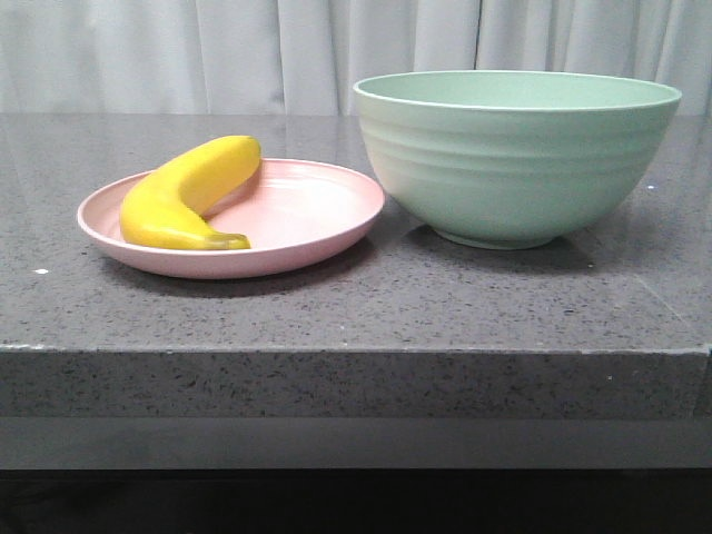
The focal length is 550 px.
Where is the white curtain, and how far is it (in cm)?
(57, 56), 80.5 cm
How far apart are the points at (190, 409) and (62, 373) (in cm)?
6.1
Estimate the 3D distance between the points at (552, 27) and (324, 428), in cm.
75.4
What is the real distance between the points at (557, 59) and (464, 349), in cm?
73.2
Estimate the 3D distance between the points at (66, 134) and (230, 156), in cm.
58.6
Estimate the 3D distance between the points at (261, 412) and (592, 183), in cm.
20.8
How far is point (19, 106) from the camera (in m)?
0.84
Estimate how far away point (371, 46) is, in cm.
79.7
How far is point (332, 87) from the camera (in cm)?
82.6
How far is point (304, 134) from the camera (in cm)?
84.4
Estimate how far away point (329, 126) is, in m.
0.84
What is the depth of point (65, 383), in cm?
25.8
